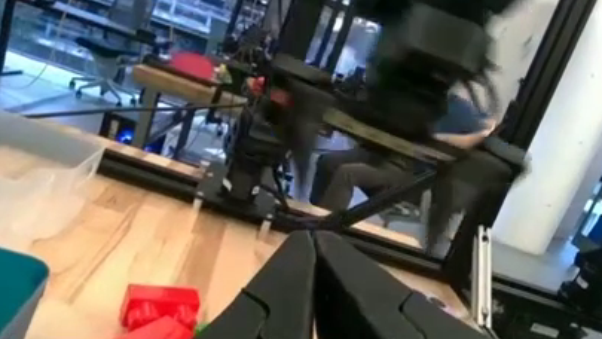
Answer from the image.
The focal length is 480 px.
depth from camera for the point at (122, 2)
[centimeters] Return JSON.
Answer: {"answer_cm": 410.5}
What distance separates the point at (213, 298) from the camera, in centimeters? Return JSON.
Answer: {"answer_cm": 49.4}
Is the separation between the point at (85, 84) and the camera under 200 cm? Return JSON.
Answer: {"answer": false}
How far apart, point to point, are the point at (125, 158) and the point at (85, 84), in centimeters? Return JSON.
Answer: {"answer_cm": 377.3}
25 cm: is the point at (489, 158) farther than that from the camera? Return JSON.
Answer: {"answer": true}
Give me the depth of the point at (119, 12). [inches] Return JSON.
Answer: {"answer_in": 162.2}
